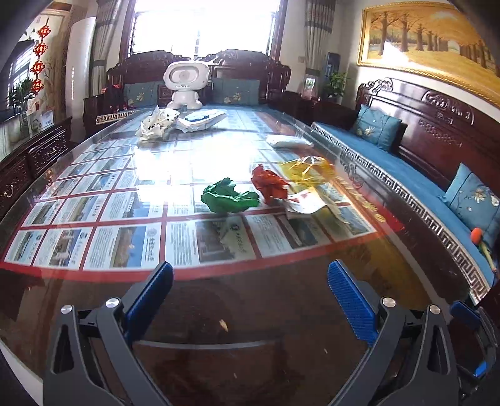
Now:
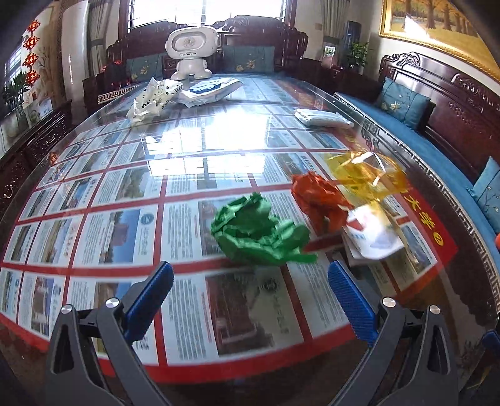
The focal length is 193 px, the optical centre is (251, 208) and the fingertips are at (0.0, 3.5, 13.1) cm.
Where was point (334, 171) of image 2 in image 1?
[286, 172]
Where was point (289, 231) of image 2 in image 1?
[245, 193]
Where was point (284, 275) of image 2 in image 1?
[244, 222]
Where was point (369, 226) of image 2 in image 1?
[304, 200]
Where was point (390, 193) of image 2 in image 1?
[326, 182]
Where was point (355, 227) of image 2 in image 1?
[294, 201]
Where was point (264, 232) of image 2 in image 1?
[232, 195]
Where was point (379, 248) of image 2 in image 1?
[309, 209]
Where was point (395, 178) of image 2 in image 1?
[324, 168]
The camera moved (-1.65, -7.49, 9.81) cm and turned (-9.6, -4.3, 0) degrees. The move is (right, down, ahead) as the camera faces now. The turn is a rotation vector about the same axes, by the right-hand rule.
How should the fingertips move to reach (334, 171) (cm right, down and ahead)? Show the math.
Same point in image 1: (286, 172)
Lens distortion: small
With the camera's turn undone = (286, 172) rotated by (9.6, 4.3, 0) degrees = (303, 136)
Shift in y = 136 - 171 = -35 px
Pixels from centre = 136 - 208 = -72 px
Depth = (focal length × move down - pixels from centre × move ahead) / shift = (193 × (-7.49) - (-72) × 9.81) / (-35) = (-1445.57 - (-706.32)) / (-35) = -739.25 / (-35) = 21.1 cm
Right of the camera ≈ 9.9 cm
Down from the camera ≈ -4.4 cm
From the fingertips = (right, down, depth) - fingertips = (9.9, -4.4, 21.1) - (0.0, 3.5, 13.1) = (9.9, -7.9, 8.0) cm
If I closed now, would that point be between the fingertips? no
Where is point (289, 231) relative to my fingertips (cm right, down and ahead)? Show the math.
Same point in image 1: (245, 193)
Lens distortion: small
With the camera's turn undone = (245, 193) rotated by (9.6, 4.3, 0) degrees = (260, 160)
Shift in y = 160 - 231 = -71 px
Pixels from centre = 160 - 208 = -48 px
Depth = (focal length × move down - pixels from centre × move ahead) / shift = (193 × (-7.49) - (-48) × 9.81) / (-71) = (-1445.57 - (-470.88)) / (-71) = -974.69 / (-71) = 13.7 cm
Right of the camera = (x - centre x) × depth / focal length = (289 - 251) × 13.7 / 193 = 2.7 cm
Down from the camera = (y - centre y) × depth / focal length = (231 - 208) × 13.7 / 193 = 1.6 cm
From the fingertips = (right, down, depth) - fingertips = (2.7, 1.6, 13.7) - (0.0, 3.5, 13.1) = (2.7, -1.9, 0.6) cm
If I closed now, would that point be between the fingertips? maybe
